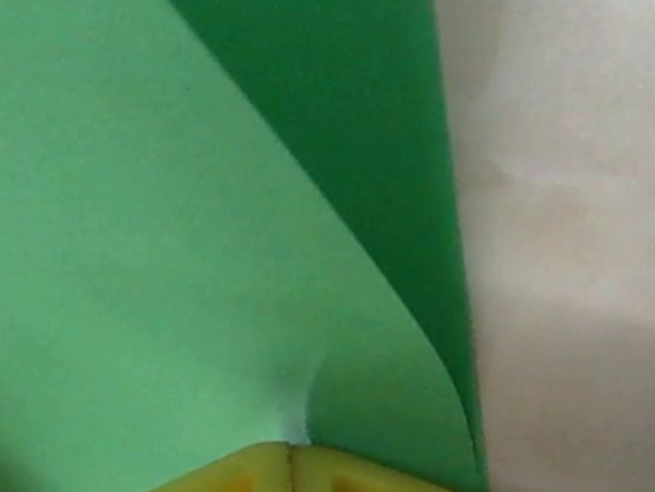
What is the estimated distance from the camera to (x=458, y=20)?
64 millimetres

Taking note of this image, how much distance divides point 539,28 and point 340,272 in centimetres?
2.8

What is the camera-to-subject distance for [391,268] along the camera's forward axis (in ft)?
0.244

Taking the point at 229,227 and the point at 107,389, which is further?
the point at 107,389

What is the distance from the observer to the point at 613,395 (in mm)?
70

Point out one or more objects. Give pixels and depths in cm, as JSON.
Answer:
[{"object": "sheet", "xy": [32, 79], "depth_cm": 8.5}]

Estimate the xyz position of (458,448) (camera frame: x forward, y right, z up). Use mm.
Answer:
(80, 12, -19)

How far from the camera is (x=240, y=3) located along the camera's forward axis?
0.225 feet

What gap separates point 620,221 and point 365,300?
0.024m

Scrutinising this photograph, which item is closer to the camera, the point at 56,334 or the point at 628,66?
the point at 628,66

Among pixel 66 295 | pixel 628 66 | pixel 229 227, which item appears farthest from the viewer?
pixel 66 295

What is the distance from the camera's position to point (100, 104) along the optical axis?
0.082 m

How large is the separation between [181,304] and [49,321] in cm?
2.6

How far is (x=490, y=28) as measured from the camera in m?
0.063

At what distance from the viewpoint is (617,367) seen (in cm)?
6.9

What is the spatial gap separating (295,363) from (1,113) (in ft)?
0.139

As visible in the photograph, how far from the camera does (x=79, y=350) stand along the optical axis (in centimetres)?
10.7

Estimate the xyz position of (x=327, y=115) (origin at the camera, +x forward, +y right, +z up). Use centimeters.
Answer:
(7.0, 0.0, 1.1)
